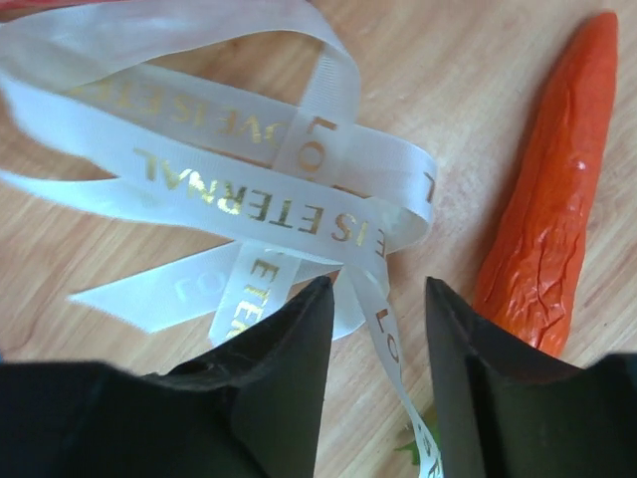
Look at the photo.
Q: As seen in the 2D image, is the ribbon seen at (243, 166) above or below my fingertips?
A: above
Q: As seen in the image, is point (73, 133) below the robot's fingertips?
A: no
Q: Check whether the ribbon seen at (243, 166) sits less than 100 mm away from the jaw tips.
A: yes
